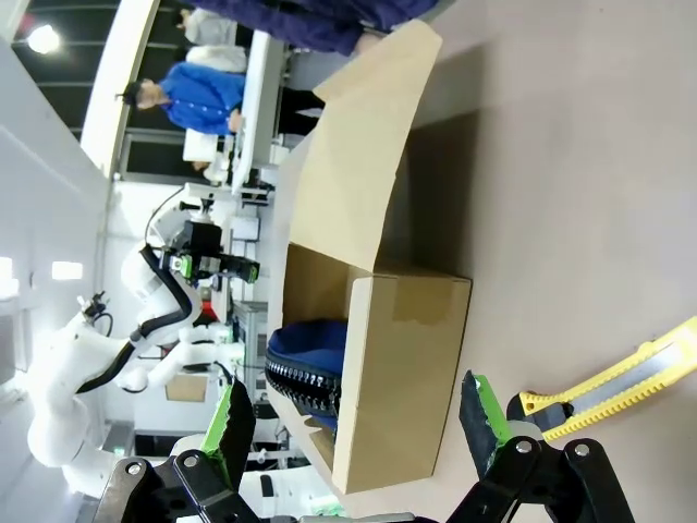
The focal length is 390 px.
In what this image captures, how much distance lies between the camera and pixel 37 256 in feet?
8.925

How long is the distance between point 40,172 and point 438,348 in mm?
3710

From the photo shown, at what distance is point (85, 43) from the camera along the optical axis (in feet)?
14.661

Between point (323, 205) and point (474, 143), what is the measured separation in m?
0.150

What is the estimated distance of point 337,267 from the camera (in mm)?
500

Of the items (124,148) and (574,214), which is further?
(124,148)

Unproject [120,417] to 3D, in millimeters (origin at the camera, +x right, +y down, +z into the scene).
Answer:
(-3346, 2164, 4835)

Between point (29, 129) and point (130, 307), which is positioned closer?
point (29, 129)

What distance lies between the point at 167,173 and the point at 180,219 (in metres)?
5.713

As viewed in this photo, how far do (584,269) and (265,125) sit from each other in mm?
1639

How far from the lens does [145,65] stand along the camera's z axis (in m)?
5.212

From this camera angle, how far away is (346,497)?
18.98 inches

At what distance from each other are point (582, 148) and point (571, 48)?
70 millimetres

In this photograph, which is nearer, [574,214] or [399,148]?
[574,214]

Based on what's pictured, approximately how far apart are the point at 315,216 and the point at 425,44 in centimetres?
19.7

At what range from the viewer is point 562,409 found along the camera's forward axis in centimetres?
19.1

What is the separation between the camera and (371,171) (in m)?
0.288

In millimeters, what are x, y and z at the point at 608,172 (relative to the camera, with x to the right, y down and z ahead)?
(144, -54, 183)

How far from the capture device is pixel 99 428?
4.503 metres

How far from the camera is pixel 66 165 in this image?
3237 mm

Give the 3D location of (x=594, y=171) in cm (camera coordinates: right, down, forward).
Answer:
(14.0, -5.6, 19.2)

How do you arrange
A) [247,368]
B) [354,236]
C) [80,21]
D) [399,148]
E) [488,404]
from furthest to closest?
1. [80,21]
2. [247,368]
3. [354,236]
4. [399,148]
5. [488,404]

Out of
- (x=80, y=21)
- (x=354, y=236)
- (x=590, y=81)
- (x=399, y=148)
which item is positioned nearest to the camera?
(x=590, y=81)
